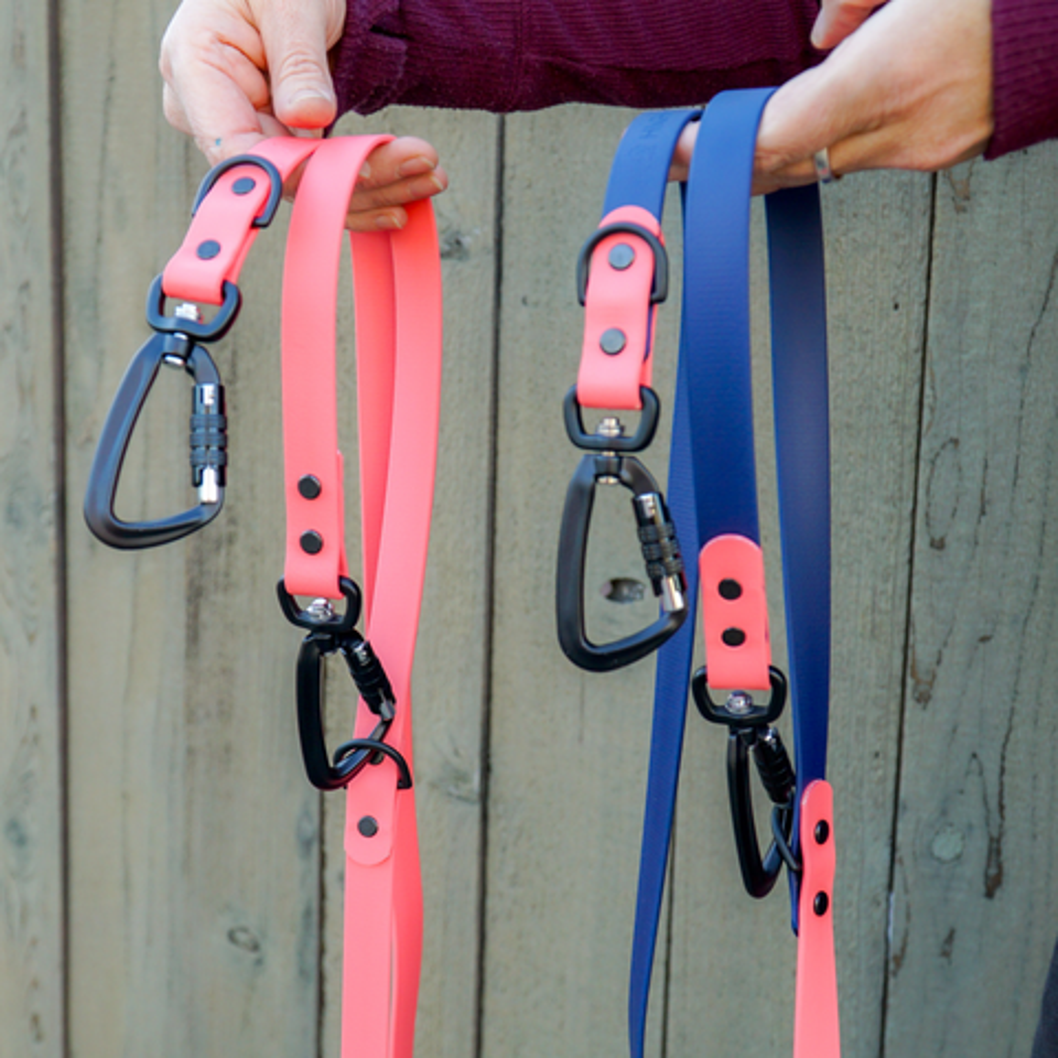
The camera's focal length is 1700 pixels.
Going by longest dimension, the larger of the screw lock sleeve located at (208, 433) and the locking carabiner located at (649, 541) is the locking carabiner.
The black carabiner located at (770, 774) and the screw lock sleeve located at (208, 433) sit about 219 millimeters from each other.
The span of the screw lock sleeve located at (208, 433) from edge to edge is 10 millimeters.
A gripper closing on the locking carabiner located at (649, 541) needs an opening of about 36 millimeters.
The range from the camera to the screw lock sleeve located at (208, 433) is 529 millimeters.
